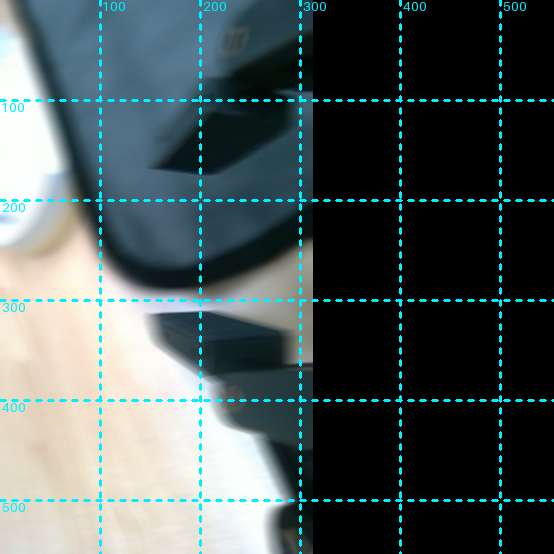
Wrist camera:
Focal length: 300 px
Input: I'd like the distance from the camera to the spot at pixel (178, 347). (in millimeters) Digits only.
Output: 82
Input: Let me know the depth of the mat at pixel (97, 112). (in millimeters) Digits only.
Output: 172
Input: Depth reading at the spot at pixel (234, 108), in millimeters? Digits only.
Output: 69
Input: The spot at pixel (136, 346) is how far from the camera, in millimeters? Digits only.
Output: 134
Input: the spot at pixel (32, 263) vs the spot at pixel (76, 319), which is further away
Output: spot at pixel (32, 263)
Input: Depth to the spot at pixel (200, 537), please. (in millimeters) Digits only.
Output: 107
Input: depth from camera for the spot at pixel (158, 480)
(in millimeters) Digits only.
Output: 119
